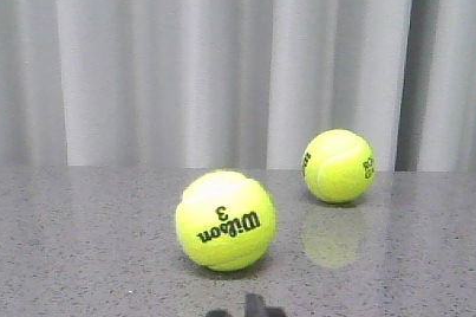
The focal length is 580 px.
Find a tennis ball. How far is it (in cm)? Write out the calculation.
Pixel: (226, 221)
Opposite edges: (225, 170), (225, 271)
Size in the image = 271 - 170 = 101 px
Real size ≈ 6.7 cm
Distance from the camera = focal length * real size / size in the image = 580 * 6.7 / 101 = 38.5 cm
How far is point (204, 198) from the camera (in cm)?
37.4
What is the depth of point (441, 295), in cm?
36.9
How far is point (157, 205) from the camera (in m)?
0.538
